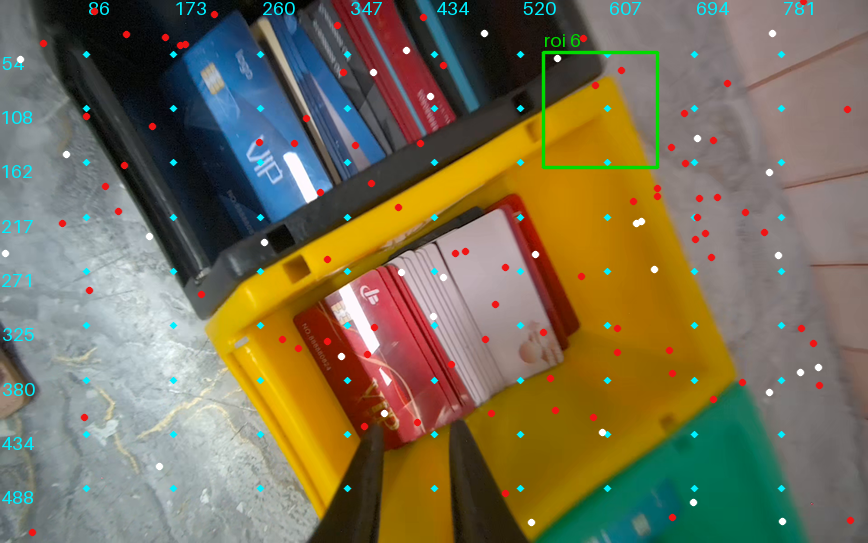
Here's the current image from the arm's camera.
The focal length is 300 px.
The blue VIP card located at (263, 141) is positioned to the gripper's left.
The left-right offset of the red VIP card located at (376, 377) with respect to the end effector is 1.8 centimetres to the left.
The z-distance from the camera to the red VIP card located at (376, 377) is 16.1 centimetres.
